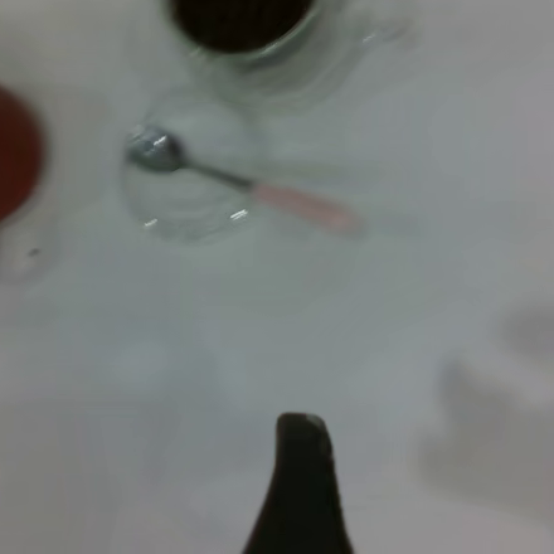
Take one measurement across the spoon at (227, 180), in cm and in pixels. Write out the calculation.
Real size: about 13.9 cm
Opposite edges: (129, 139), (347, 231)
Size in the image = sqrt((347 - 129)^2 + (231 - 139)^2) = 237 px
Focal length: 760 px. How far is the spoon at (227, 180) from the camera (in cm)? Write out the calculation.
Depth = focal length * real size / size in the image = 760 * 13.9 / 237 = 44.6 cm
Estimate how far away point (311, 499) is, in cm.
9.7
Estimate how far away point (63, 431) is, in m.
0.45
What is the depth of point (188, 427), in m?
0.42
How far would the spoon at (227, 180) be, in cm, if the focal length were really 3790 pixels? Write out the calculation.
Depth = focal length * real size / size in the image = 3790 * 13.9 / 237 = 222.3 cm
